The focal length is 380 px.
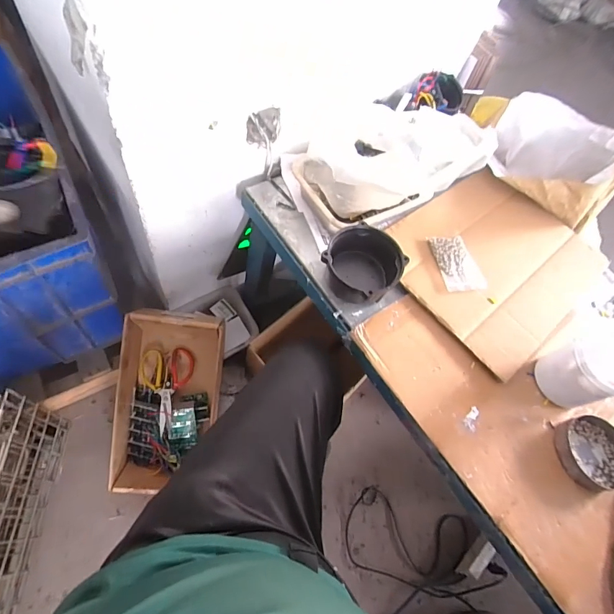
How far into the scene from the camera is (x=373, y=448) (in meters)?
1.117

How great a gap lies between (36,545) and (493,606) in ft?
3.607

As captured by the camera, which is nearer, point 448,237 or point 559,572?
point 559,572

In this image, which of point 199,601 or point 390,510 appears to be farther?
point 390,510

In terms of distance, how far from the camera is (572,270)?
0.785 m

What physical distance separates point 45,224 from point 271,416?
48.3cm

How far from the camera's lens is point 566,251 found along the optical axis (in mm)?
801

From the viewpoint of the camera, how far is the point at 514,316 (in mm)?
719

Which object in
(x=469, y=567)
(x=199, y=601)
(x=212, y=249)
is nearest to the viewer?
(x=199, y=601)

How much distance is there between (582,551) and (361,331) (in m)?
0.427

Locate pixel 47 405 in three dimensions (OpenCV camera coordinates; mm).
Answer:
(-634, 239, 924)

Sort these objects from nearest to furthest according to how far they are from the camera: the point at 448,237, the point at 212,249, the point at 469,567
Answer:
the point at 448,237 → the point at 212,249 → the point at 469,567

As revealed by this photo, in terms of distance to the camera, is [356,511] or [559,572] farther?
[356,511]

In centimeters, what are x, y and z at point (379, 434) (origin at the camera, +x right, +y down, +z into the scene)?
(21.2, 37.5, 113.4)

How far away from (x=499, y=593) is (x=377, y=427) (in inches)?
18.92

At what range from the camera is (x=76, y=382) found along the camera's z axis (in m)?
0.949

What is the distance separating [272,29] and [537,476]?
946 mm

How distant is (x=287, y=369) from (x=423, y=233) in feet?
1.284

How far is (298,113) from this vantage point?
76.1 cm

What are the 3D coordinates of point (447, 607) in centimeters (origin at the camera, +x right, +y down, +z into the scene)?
(32.6, 69.5, 89.6)

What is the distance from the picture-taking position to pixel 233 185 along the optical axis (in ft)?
2.555

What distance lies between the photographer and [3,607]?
639mm

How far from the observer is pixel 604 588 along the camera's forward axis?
501 mm
